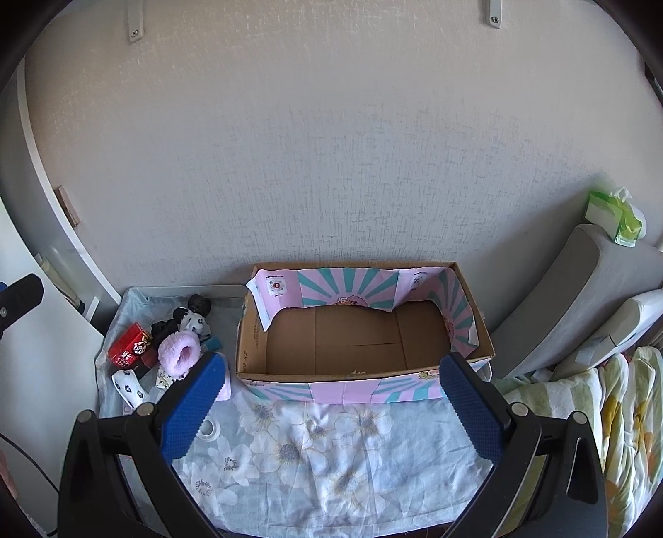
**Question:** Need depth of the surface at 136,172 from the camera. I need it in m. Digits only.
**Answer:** 0.245

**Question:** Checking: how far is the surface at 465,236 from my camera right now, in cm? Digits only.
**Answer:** 35.3

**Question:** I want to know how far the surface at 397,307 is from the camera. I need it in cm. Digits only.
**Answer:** 41.6

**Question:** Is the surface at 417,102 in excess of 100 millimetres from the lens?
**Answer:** Yep

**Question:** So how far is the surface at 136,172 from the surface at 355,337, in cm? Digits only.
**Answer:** 40.2

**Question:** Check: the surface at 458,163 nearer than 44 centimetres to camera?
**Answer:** Yep

